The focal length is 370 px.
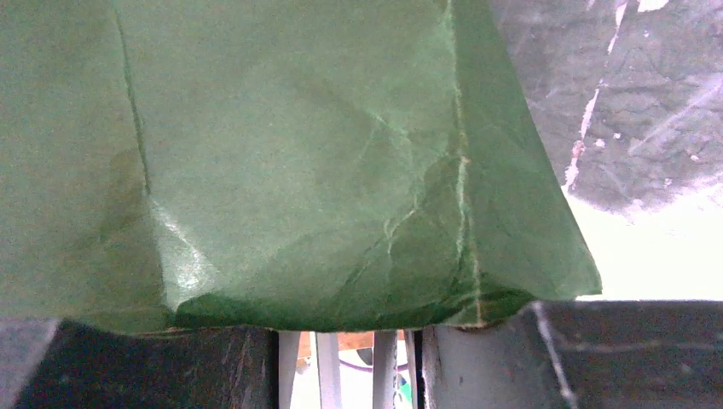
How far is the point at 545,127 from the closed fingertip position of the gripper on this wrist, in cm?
12.1

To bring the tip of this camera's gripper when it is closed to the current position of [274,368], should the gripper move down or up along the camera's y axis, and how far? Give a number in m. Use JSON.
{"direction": "down", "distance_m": 0.019}

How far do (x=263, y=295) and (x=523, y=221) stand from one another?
0.169 ft

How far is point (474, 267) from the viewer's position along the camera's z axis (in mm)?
65

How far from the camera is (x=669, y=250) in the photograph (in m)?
0.166

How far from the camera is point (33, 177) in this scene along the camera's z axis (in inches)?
2.75

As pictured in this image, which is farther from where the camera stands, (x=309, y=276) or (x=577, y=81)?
(x=577, y=81)

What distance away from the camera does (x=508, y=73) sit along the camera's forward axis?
81mm

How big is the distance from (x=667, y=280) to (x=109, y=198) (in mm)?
221

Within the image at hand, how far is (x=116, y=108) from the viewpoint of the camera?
0.238ft

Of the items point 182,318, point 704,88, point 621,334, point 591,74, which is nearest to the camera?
point 621,334

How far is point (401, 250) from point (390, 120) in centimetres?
2.5

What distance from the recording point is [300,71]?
0.243ft

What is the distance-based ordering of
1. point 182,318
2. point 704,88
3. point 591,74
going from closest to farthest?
point 182,318
point 704,88
point 591,74

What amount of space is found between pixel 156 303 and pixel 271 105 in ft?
0.139

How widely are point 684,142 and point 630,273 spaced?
0.079m

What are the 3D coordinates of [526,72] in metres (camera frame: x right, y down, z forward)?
(0.080, -0.065, 0.185)

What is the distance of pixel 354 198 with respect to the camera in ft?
0.223

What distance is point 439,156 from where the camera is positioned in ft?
0.228

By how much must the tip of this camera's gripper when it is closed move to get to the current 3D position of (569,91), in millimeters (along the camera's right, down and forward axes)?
(99, -70, 21)

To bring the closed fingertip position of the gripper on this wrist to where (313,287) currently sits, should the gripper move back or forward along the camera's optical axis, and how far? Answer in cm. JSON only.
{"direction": "back", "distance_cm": 8.3}

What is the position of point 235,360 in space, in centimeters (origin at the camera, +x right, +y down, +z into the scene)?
(-2.2, 2.6, 6.0)

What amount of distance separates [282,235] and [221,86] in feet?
0.107

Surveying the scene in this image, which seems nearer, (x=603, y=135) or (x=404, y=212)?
(x=404, y=212)

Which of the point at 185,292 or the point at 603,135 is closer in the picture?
the point at 185,292

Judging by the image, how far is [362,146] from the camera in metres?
0.070

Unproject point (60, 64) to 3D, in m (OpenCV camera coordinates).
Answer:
(-0.062, -0.028, 0.074)
